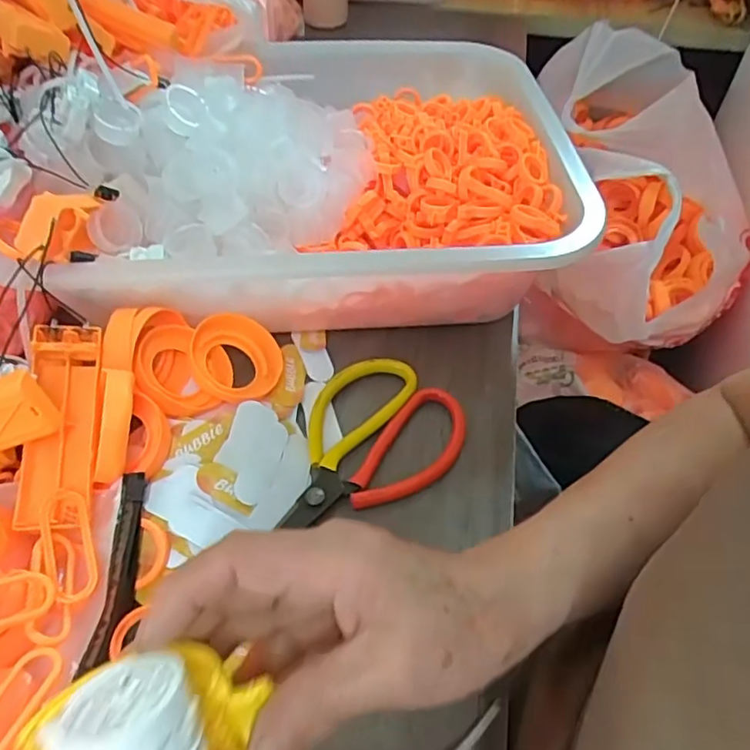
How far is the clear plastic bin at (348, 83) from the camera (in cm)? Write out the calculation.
Opposite edges: (51, 270), (544, 270)
Physical size: about 36.7 cm
Size in pixels = 544 - 51 = 493 px
Focal length: about 590 px
Depth = focal length * physical size / size in pixels = 590 * 36.7 / 493 = 43.9 cm
